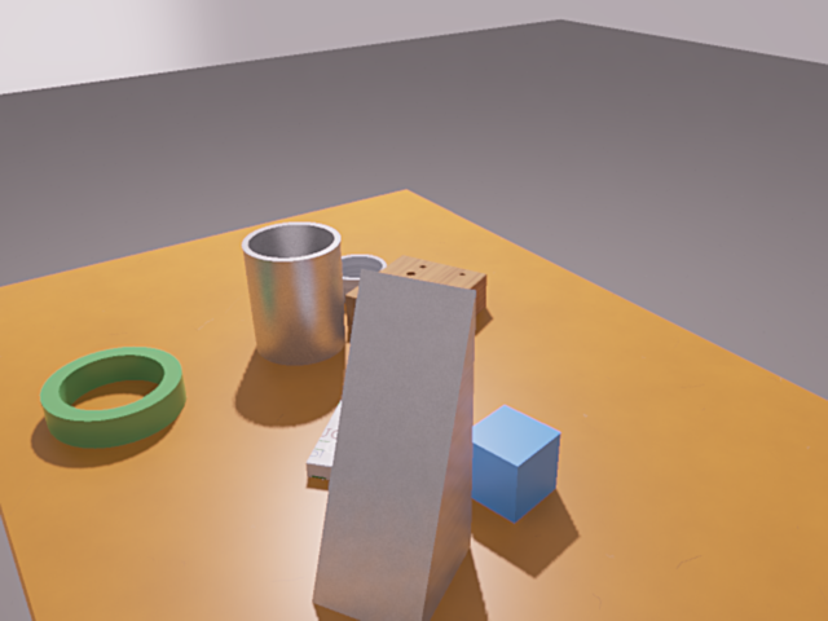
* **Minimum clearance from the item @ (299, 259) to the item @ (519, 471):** 0.188 m
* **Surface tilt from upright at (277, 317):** 1 degree
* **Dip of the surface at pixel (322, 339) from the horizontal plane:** 89 degrees
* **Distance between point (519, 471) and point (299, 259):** 0.246 m
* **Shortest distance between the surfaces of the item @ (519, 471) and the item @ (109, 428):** 0.224 m
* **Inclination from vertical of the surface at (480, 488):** 0 degrees
